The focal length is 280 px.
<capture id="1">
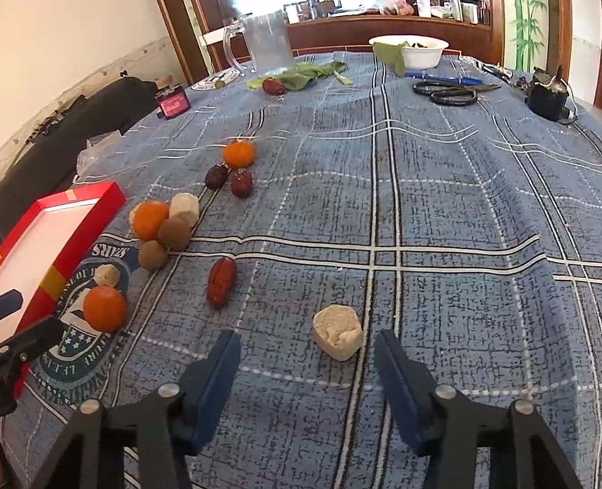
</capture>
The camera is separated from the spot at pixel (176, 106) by 18 in.
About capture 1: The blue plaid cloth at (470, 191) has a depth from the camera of 7 in.
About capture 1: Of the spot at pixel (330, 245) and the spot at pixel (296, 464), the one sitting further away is the spot at pixel (330, 245).
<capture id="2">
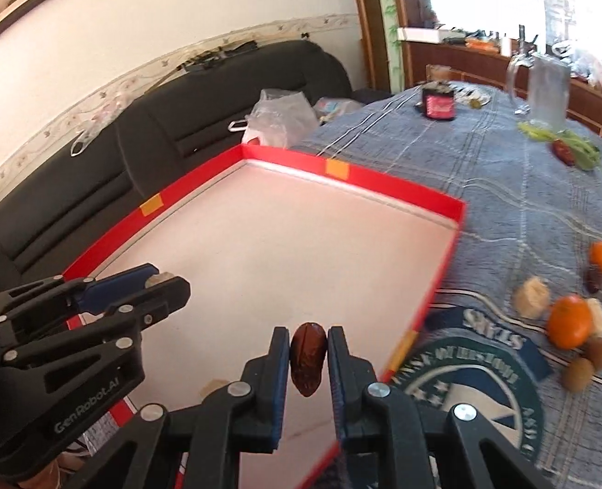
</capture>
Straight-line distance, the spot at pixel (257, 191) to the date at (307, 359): 8 in.
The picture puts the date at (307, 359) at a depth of 4 in.
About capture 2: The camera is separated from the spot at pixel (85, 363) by 3 in.
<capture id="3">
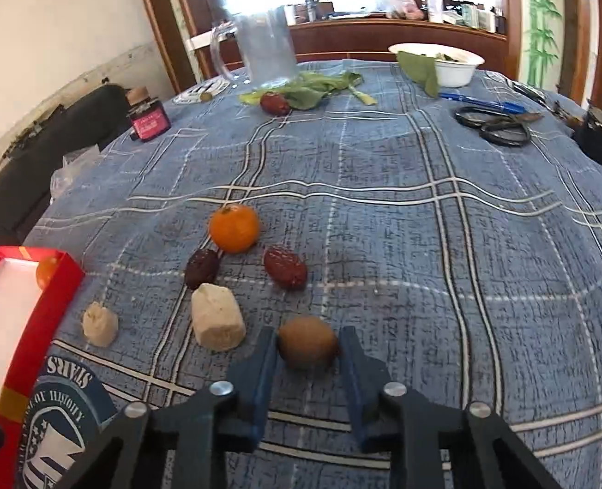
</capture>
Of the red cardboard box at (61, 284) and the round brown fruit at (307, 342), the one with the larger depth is the red cardboard box.
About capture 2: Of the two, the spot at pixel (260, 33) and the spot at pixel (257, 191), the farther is the spot at pixel (260, 33).
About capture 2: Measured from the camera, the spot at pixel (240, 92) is 38 in away.
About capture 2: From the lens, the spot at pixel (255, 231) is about 9 in away.
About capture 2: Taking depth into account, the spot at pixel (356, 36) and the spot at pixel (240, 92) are 36 in apart.
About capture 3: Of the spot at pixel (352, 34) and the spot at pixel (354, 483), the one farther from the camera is the spot at pixel (352, 34).
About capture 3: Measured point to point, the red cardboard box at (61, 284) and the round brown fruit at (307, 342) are 8 in apart.
